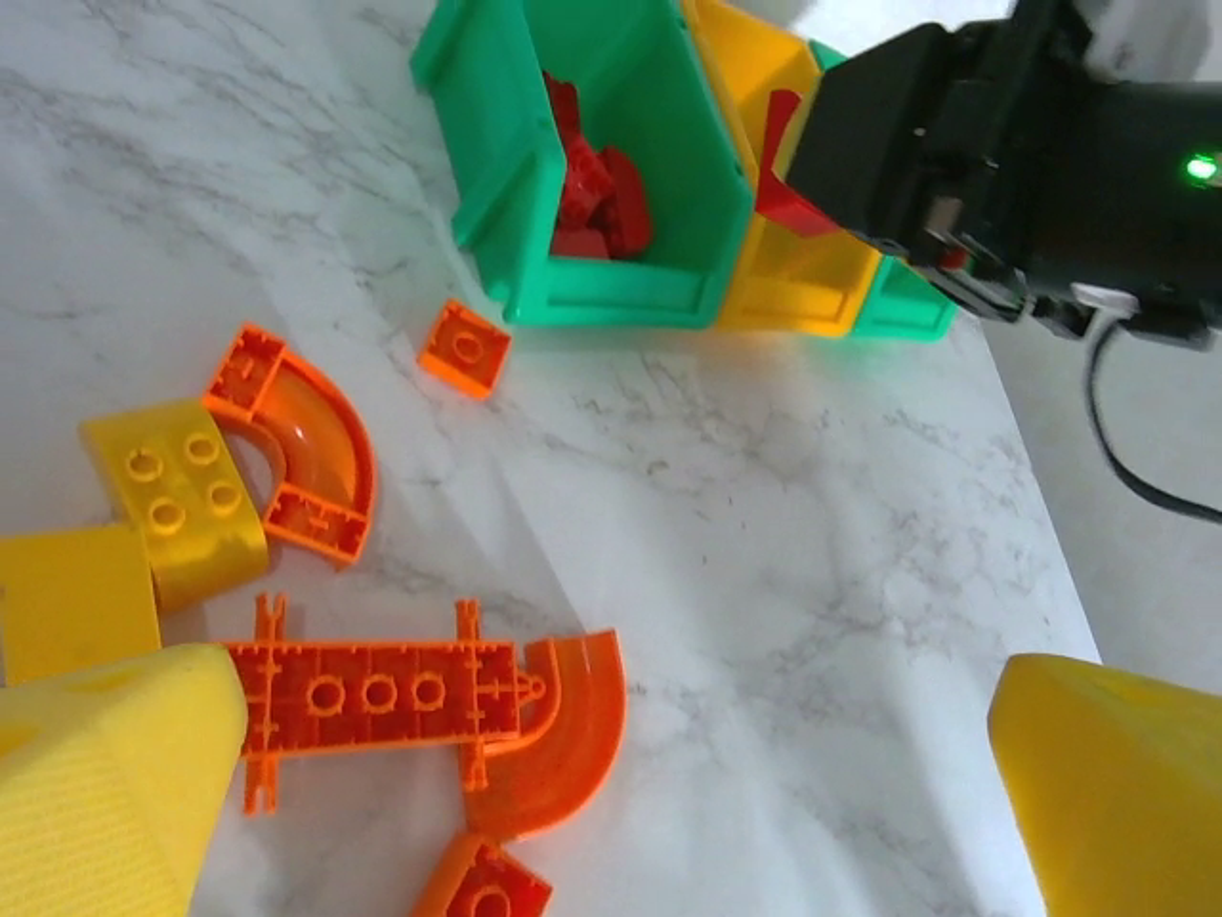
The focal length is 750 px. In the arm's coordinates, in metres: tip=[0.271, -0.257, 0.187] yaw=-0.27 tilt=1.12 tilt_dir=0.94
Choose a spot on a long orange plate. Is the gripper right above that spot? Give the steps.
Long orange plate: pixel (382, 698)
Going straight down, the gripper lands at: (284, 766)
Gap right in the picture ≈ 0.025 m
Gap up in the picture ≈ 0.021 m
Picture right, in the arm's axes = (cos(yaw), sin(yaw)) = (cos(-0.27), sin(-0.27)) = (0.964, -0.267)
Picture up, in the arm's axes = (-sin(yaw), cos(yaw)) = (0.267, 0.964)
Move = gap right × picture right + gap up × picture up = 0.025 × (0.964, -0.267) + 0.021 × (0.267, 0.964) = (0.030, 0.014) m
New position = tip + move = (0.271, -0.257) + (0.030, 0.014) = (0.301, -0.243) m
Length of the move = √(0.030² + 0.014²) = 0.033 m
Lined up (within 0.02 m)? 0.033 ≥ 0.02, so no
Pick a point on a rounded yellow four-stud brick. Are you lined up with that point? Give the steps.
Rounded yellow four-stud brick: pixel (182, 488)
Going straight down, the gripper lands at: (284, 766)
Gap right in the picture ≈ -0.044 m
Gap up in the picture ≈ 0.073 m
Picture right, in the arm's axes = (cos(yaw), sin(yaw)) = (cos(-0.27), sin(-0.27)) = (0.964, -0.267)
Picture up, in the arm's axes = (-sin(yaw), cos(yaw)) = (0.267, 0.964)
Move = gap right × picture right + gap up × picture up = -0.044 × (0.964, -0.267) + 0.073 × (0.267, 0.964) = (-0.023, 0.082) m
New position = tip + move = (0.271, -0.257) + (-0.023, 0.082) = (0.248, -0.175) m
Length of the move = √((-0.023)² + 0.082²) = 0.085 m
Lined up (within 0.02 m)? 0.085 ≥ 0.02, so no
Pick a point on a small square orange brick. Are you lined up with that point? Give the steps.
Small square orange brick: pixel (464, 348)
Going straight down, the gripper lands at: (284, 766)
Gap right in the picture ≈ 0.041 m
Gap up in the picture ≈ 0.165 m
Picture right, in the arm's axes = (cos(yaw), sin(yaw)) = (cos(-0.27), sin(-0.27)) = (0.964, -0.267)
Picture up, in the arm's axes = (-sin(yaw), cos(yaw)) = (0.267, 0.964)
Move = gap right × picture right + gap up × picture up = 0.041 × (0.964, -0.267) + 0.165 × (0.267, 0.964) = (0.084, 0.148) m
New position = tip + move = (0.271, -0.257) + (0.084, 0.148) = (0.355, -0.109) m
Length of the move = √(0.084² + 0.148²) = 0.170 m
Lined up (within 0.02 m)? 0.170 ≥ 0.02, so no
